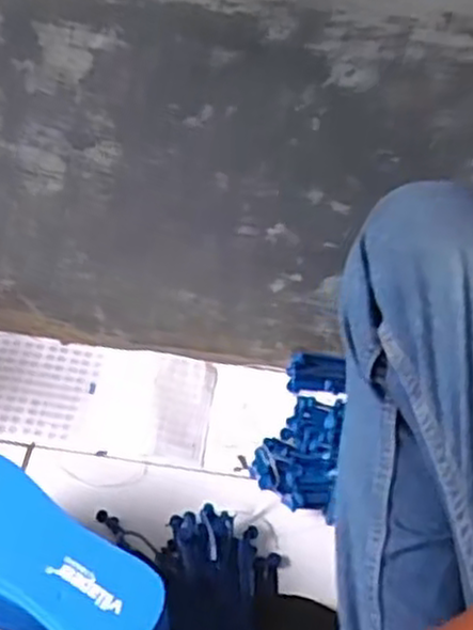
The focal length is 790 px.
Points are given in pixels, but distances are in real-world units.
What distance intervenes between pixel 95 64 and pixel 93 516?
417mm

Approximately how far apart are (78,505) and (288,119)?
412 millimetres

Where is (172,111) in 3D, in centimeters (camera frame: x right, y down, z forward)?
(-5.3, -16.6, 63.4)

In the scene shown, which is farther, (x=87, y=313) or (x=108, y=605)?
(x=87, y=313)

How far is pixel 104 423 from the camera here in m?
0.808

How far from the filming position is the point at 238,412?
0.813 metres

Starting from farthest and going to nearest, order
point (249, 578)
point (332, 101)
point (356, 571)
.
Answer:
point (249, 578) > point (332, 101) > point (356, 571)

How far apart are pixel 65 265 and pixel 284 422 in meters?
0.275

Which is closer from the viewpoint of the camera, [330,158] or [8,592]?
[8,592]

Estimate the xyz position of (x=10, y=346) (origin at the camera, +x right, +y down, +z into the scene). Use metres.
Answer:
(-0.255, 0.036, 0.864)

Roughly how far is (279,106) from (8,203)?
0.930ft

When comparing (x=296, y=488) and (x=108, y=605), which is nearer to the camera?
(x=108, y=605)

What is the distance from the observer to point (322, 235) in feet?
2.341

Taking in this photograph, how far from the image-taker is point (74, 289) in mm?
810

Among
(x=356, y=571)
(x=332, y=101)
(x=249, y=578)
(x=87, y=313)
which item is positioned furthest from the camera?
(x=87, y=313)

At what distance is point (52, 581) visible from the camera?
0.568 m

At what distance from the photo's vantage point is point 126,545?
2.334 feet

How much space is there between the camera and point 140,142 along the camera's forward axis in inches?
25.84

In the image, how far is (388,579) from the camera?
0.535 metres

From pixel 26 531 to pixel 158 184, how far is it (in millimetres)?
310

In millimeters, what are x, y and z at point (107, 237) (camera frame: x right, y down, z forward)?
(-126, -75, 751)

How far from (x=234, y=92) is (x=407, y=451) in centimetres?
29.8

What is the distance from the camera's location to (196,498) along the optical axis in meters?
0.772
